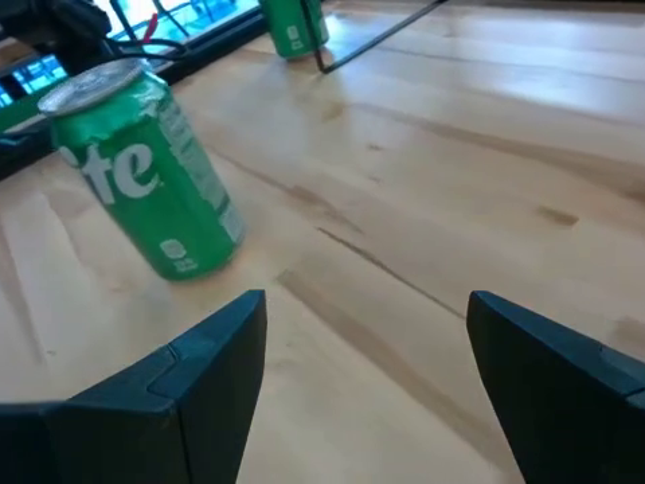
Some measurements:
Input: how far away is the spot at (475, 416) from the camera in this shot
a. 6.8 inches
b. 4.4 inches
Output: a
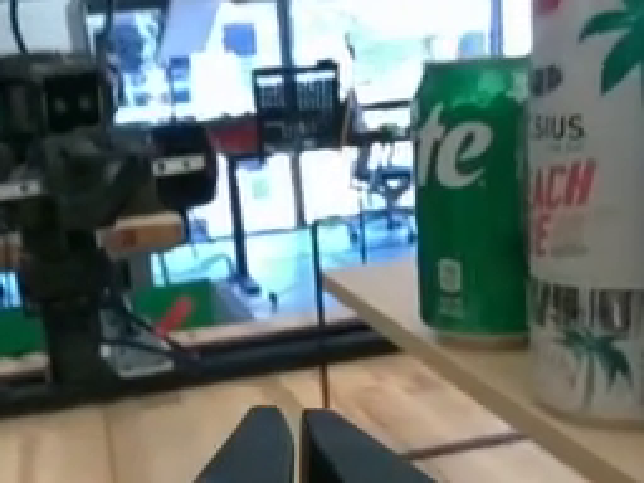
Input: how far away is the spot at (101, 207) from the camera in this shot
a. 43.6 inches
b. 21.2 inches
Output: b
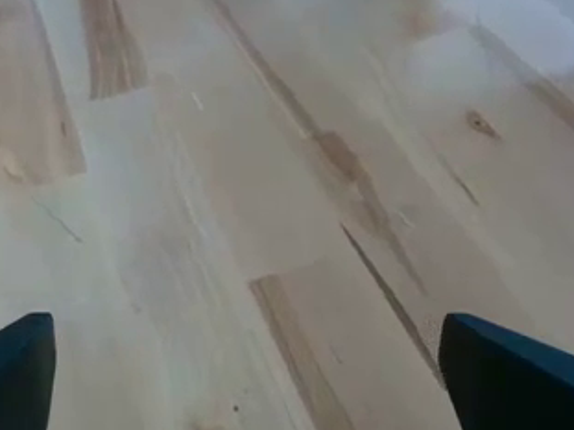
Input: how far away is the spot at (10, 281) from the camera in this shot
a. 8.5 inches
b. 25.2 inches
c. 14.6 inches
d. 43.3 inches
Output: a
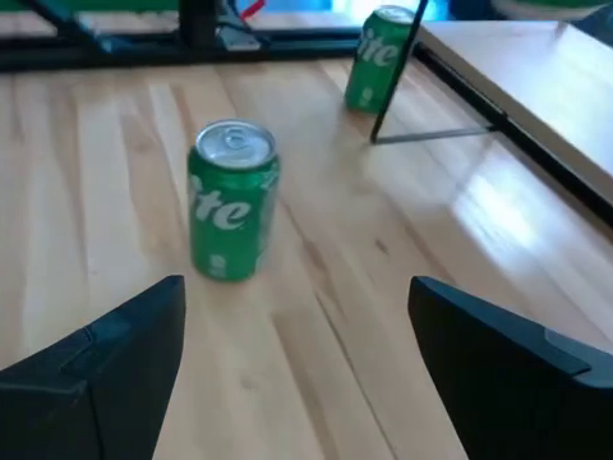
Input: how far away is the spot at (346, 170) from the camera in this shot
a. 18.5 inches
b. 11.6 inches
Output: a
